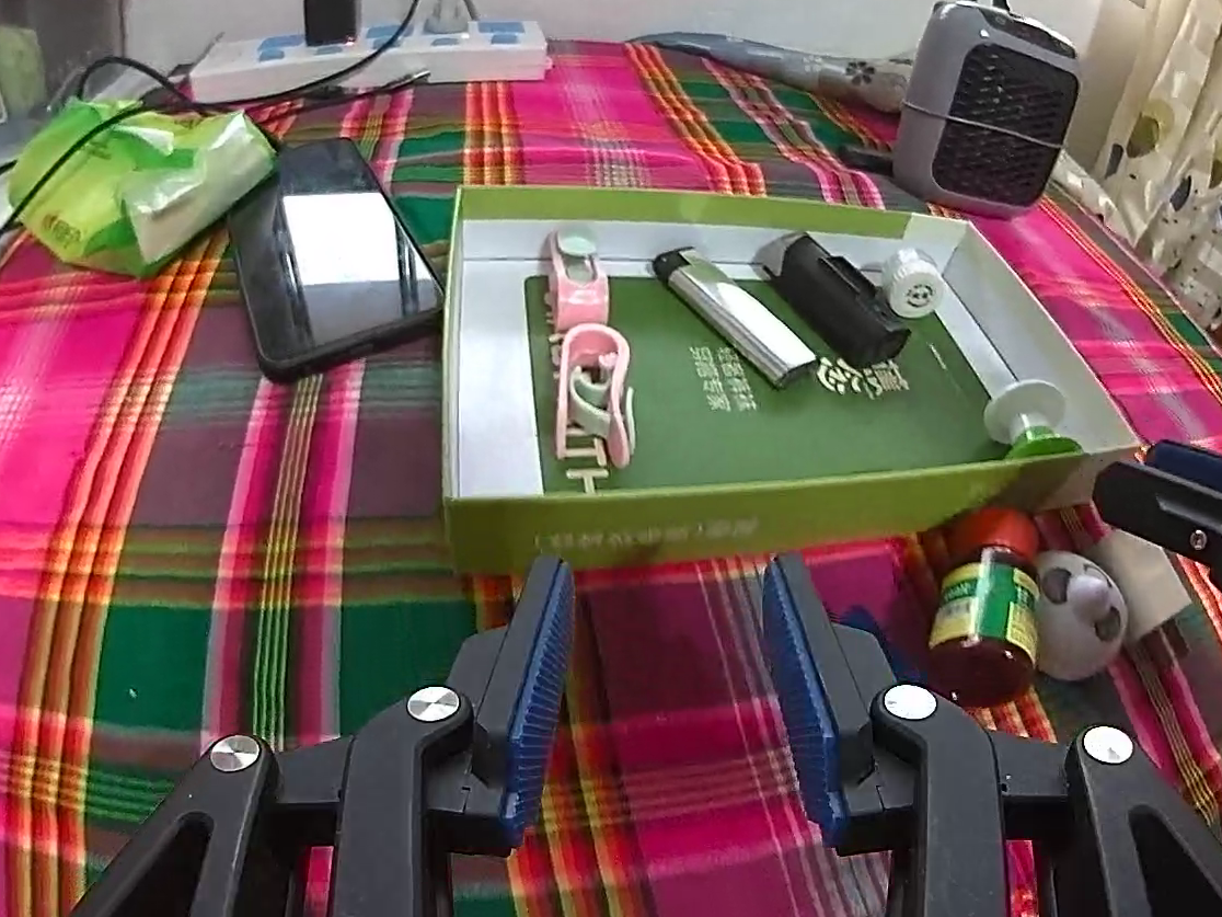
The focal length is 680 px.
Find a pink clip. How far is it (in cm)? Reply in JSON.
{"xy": [595, 399], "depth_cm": 20.6}
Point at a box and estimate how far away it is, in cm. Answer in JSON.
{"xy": [850, 453], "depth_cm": 22.6}
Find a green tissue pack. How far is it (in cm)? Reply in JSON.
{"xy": [145, 181], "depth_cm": 20.3}
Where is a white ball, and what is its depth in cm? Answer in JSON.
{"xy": [1081, 611], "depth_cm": 17.2}
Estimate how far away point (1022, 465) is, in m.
0.188
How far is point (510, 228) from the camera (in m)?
0.256
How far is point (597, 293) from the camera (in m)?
0.230
